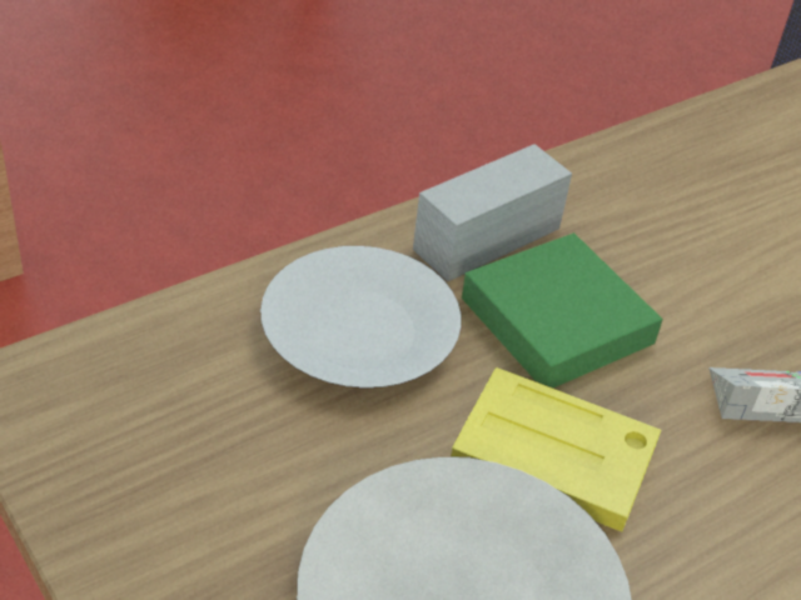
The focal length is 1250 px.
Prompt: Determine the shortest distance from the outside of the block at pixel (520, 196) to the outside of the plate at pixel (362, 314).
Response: ~1.7 cm

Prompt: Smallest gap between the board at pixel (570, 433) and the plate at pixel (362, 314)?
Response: ~3.3 cm

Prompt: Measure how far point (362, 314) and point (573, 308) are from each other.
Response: ~15.3 cm

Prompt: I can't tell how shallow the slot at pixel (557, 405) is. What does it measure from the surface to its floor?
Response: ~0.3 cm

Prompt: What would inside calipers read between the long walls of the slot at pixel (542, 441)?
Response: ~1.5 cm

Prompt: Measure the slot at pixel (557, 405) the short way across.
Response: ~1.3 cm

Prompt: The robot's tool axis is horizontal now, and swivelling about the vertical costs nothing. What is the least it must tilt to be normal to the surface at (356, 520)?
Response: ~61°

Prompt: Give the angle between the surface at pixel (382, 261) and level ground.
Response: ~31°

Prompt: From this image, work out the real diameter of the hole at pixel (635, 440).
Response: ~1.5 cm

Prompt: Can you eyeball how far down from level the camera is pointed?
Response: ~44°

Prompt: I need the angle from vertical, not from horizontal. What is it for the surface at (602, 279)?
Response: ~90°

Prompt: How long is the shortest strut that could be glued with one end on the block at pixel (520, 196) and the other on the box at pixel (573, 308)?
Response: ~2.0 cm

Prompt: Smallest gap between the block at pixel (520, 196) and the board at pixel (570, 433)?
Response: ~10.4 cm

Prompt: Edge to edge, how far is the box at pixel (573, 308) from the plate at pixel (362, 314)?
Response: ~1.5 cm

